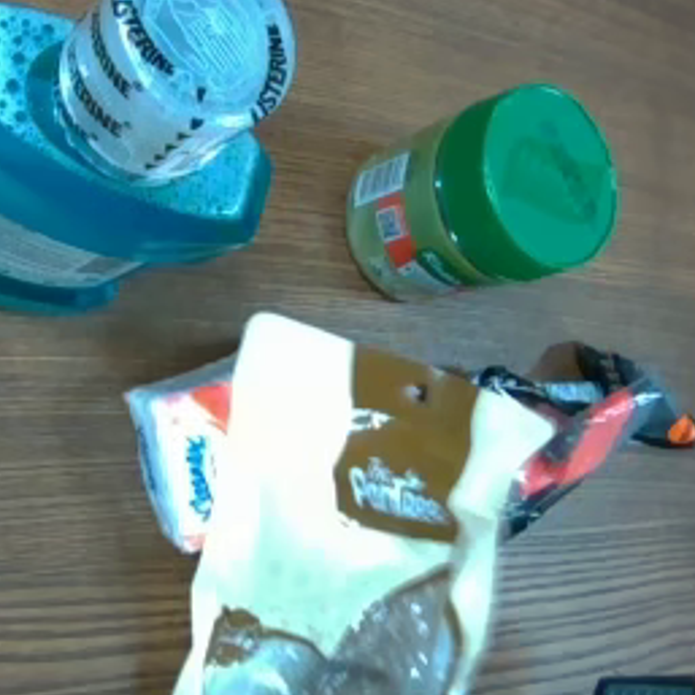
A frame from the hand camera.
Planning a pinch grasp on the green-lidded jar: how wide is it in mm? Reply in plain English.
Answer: The green-lidded jar is roughly 60 millimetres across.
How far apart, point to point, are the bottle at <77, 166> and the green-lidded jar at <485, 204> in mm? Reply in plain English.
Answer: The estimated distance from the green-lidded jar at <485, 204> to the bottle at <77, 166> is 168 millimetres.
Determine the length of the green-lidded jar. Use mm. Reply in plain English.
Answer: The estimate for the length of the green-lidded jar is 101 millimetres.
